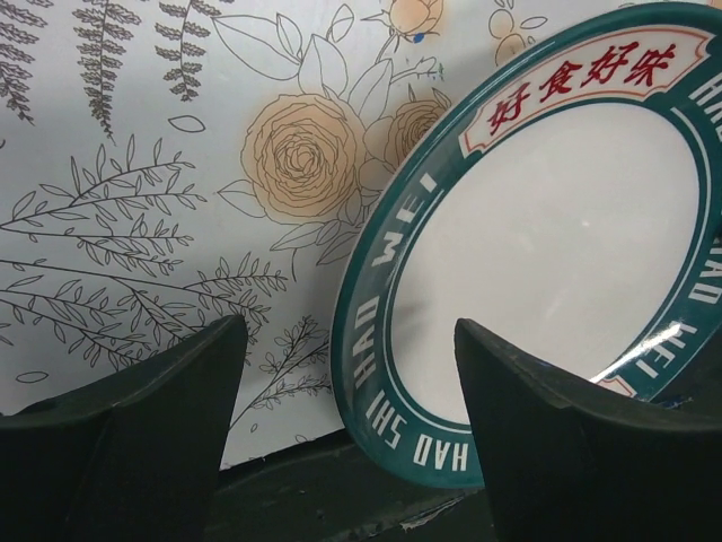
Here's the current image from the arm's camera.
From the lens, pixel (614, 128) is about 161 mm away.
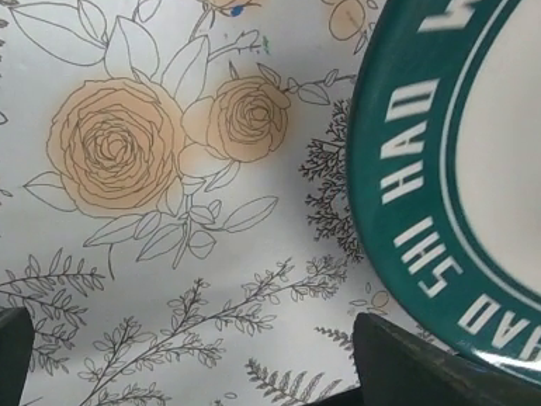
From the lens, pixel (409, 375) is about 113 mm away.
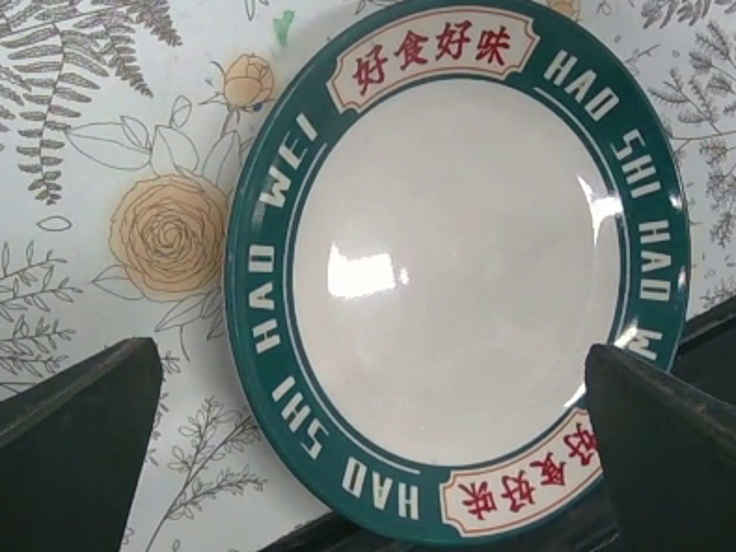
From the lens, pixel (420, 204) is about 276 mm away.
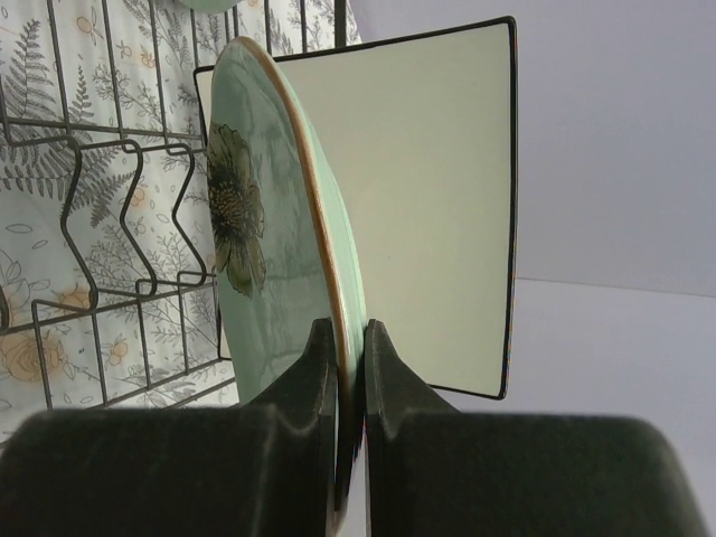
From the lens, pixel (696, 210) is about 502 mm away.
